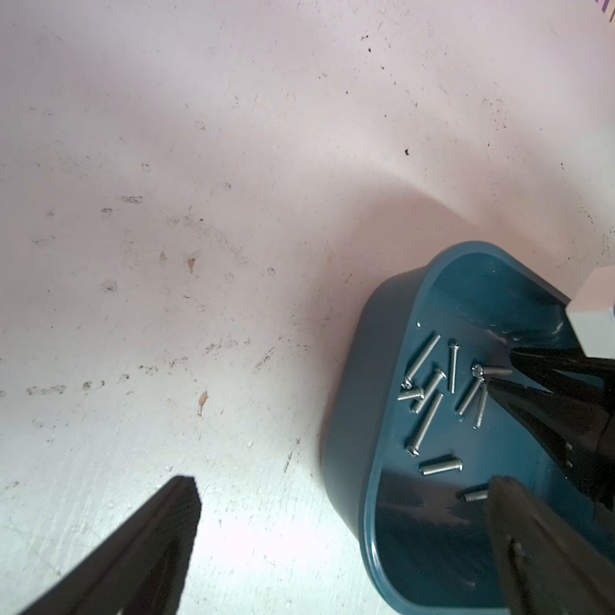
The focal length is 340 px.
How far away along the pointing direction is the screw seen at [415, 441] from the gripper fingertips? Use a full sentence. The fingertips would draw level with the screw seen at [415, 441] after a forward move of 101mm.
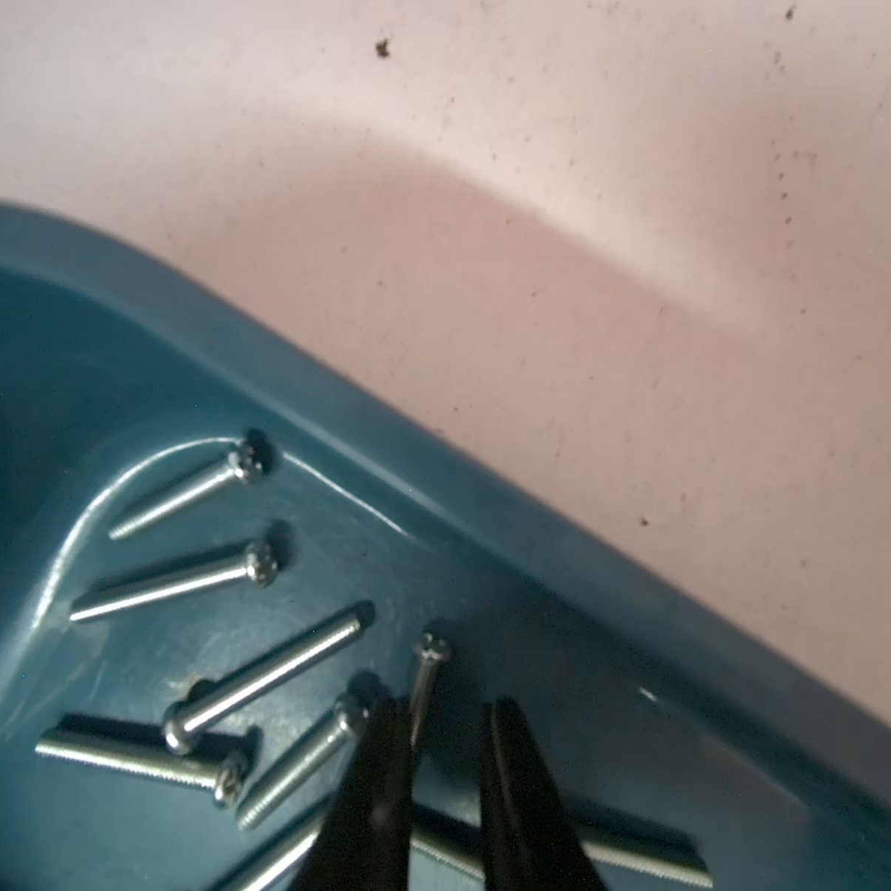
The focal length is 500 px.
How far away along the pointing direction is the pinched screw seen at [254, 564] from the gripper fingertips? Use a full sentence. The fingertips would draw level with the pinched screw seen at [254, 564] after a forward move of 17mm.
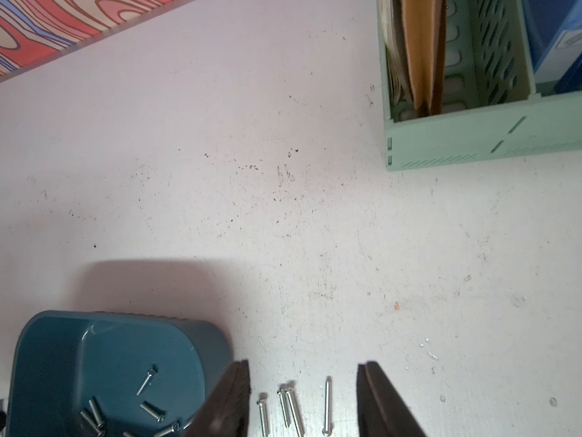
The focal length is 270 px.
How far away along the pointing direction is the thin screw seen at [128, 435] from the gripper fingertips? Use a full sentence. The fingertips would draw level with the thin screw seen at [128, 435] after a forward move of 111mm.
